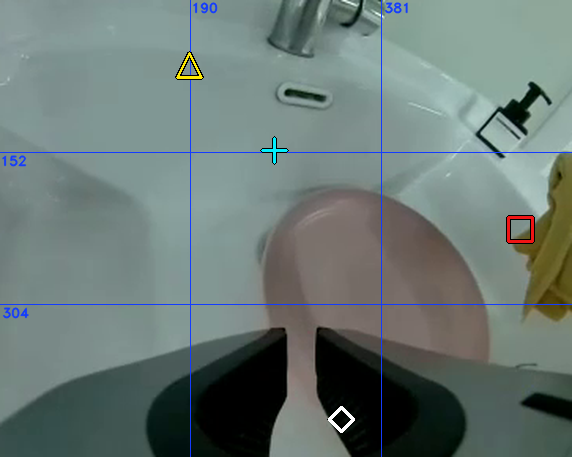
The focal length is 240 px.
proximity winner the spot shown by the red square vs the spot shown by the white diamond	spot shown by the white diamond
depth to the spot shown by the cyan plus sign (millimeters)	217
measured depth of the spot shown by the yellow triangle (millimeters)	144
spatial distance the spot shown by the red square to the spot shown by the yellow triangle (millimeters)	450
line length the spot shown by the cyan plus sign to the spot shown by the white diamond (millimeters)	205
